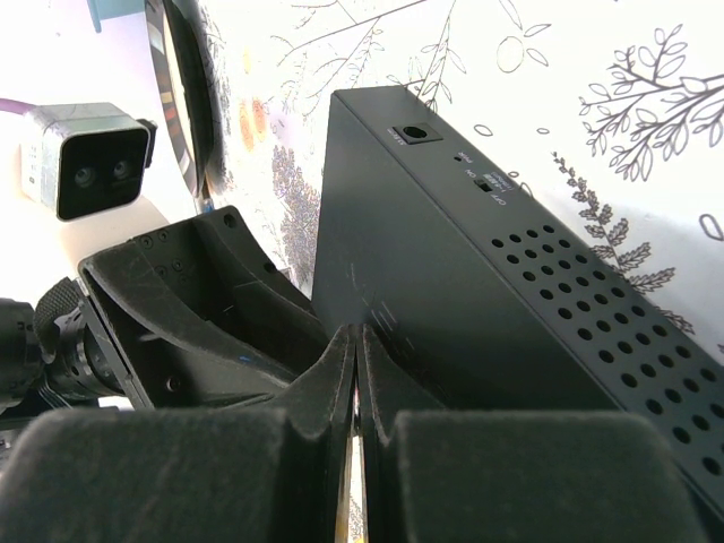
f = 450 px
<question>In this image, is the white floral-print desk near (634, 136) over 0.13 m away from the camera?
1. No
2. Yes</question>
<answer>1</answer>
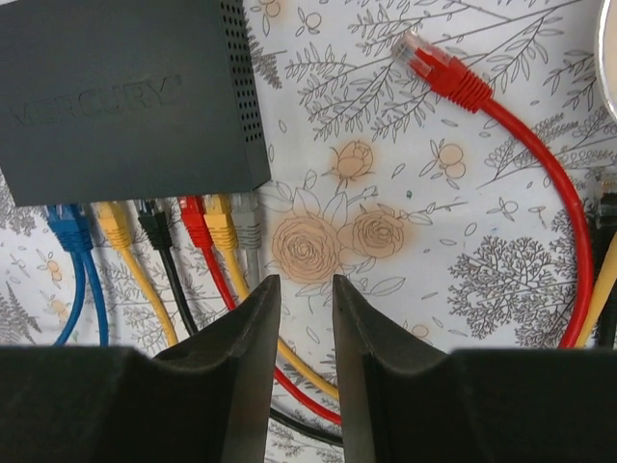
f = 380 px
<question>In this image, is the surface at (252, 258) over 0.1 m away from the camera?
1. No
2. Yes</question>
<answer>2</answer>
